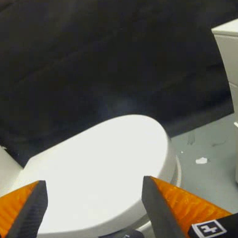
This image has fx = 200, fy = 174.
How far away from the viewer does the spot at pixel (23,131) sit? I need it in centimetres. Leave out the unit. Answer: 131.5
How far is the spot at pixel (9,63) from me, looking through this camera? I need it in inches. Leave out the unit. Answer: 39.3
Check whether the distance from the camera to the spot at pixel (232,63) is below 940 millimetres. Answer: yep
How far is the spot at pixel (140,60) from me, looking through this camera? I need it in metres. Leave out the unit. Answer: 1.083
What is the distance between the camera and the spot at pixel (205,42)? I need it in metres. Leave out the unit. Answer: 1.045
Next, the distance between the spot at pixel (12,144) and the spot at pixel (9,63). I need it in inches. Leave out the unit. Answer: 29.5
